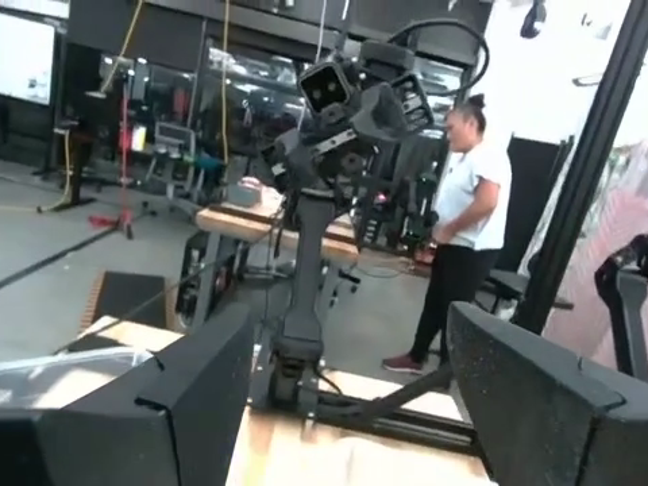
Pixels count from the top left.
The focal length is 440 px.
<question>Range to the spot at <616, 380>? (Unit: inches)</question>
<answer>about 2.6 inches</answer>
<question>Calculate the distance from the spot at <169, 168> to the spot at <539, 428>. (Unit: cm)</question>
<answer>about 510.7 centimeters</answer>
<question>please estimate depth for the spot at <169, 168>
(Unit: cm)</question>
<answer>about 479.0 centimeters</answer>
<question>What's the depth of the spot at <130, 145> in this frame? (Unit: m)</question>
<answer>about 4.762 meters</answer>
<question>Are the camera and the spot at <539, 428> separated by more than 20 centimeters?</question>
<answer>nope</answer>
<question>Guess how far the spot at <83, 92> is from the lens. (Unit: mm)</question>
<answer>about 4677 millimeters</answer>
